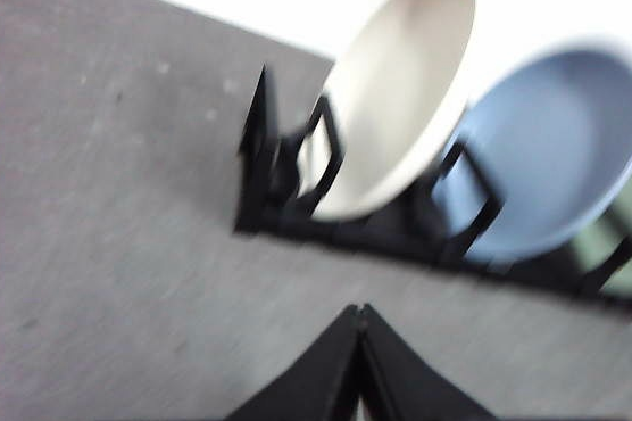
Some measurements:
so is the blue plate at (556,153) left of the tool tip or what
no
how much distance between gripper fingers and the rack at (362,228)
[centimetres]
26 centimetres
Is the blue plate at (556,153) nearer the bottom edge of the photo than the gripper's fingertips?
no
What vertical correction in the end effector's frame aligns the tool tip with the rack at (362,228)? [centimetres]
down 7 centimetres
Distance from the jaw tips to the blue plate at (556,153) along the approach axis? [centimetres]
33 centimetres
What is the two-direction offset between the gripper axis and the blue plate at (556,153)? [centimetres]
right 17 centimetres / down 3 centimetres
